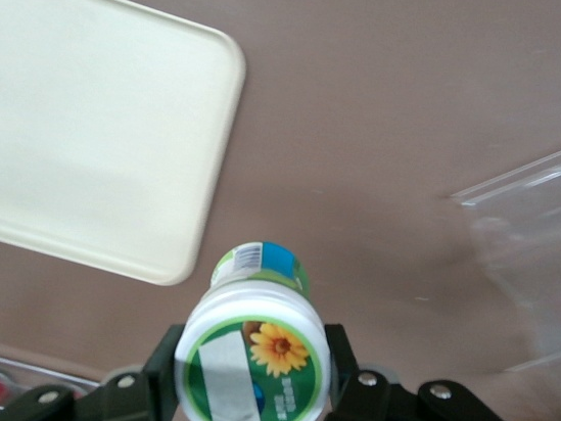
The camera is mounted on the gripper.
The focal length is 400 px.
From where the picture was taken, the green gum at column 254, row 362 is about 13.0cm away.
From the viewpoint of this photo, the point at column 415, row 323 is 45.5cm away.
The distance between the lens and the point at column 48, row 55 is 36.6cm.
